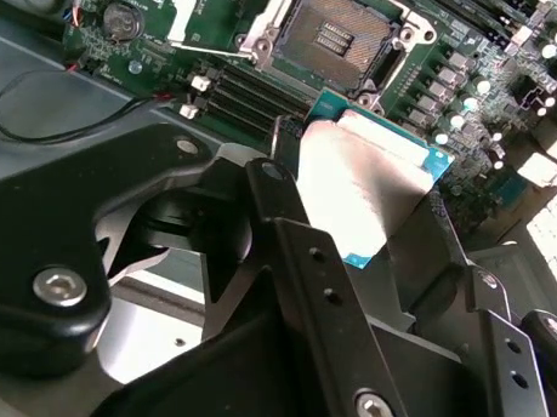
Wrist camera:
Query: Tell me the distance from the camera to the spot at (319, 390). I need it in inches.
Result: 2.5
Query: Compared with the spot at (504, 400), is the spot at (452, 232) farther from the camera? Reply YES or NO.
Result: YES
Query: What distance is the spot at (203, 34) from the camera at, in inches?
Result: 11.4
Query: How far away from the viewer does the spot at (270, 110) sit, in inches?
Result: 12.2
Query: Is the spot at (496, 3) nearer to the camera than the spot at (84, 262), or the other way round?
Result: spot at (84, 262)
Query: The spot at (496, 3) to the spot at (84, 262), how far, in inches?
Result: 10.7
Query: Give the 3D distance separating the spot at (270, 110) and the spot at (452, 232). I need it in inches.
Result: 7.6
